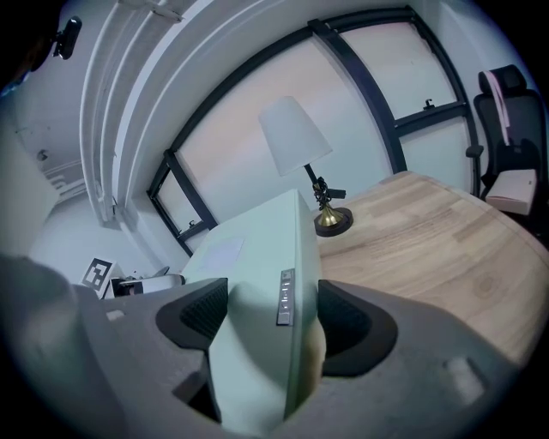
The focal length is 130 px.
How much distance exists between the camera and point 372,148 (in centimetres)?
63.4

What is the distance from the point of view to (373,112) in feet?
1.701

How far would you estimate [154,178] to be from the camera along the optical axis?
4.201 ft

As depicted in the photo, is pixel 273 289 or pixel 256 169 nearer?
pixel 273 289

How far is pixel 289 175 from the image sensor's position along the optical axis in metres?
0.872

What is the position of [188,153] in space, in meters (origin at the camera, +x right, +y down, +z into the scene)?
(-0.819, -0.610, 1.041)

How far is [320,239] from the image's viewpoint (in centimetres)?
36.1

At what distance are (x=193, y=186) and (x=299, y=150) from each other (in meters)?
1.300

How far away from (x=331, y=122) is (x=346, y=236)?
0.728 m

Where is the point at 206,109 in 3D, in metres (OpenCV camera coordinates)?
(-0.534, -0.858, 0.782)

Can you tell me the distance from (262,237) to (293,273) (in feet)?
0.159

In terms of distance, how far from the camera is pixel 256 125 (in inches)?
30.66

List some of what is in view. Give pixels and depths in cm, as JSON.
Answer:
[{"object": "folder", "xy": [261, 283], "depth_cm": 9.2}]

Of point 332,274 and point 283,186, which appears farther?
point 283,186

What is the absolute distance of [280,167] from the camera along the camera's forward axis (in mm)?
303

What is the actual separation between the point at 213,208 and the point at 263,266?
1299 millimetres

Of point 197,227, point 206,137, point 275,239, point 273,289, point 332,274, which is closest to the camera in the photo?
point 273,289

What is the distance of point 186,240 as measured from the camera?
169.6 cm
